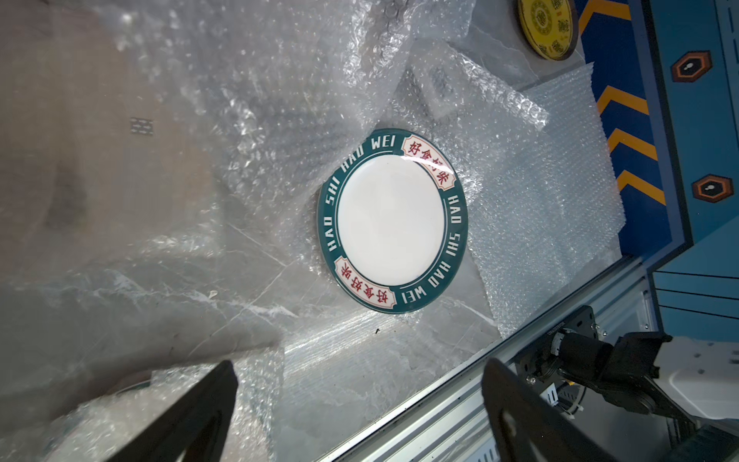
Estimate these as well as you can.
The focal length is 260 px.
If you want to line up with the bubble wrap sheet seen at column 91, row 434, is it a left or a right move? Reply in plain English.
The bubble wrap sheet seen at column 91, row 434? left.
In the image seen by the wrist camera, must the arm shift upward or downward to aim at the bubble wrap sheet seen at column 91, row 434? Reply in plain English.
The gripper should go down.
how far ahead of the gripper tips is the bubble wrap sheet seen at column 91, row 434 along its axis
Report lengths in centimeters. Reply in plain English.
Around 4.2cm forward.
